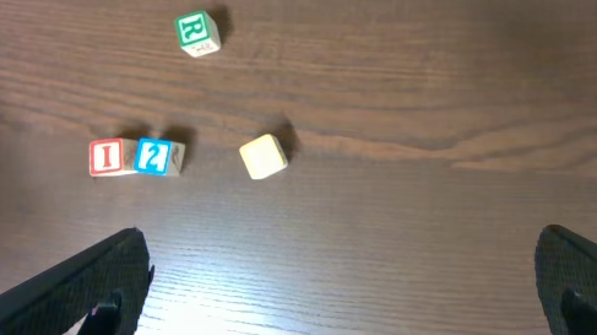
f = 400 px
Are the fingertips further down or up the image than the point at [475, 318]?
In the image, the fingertips appear further up.

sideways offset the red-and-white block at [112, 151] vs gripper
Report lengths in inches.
Looks like 7.8 inches to the left.

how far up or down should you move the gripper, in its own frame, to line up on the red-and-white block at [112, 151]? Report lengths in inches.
Move 4.1 inches down.

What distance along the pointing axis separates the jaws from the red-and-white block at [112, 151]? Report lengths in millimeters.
230 millimeters.

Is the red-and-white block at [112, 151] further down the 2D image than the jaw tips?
No.

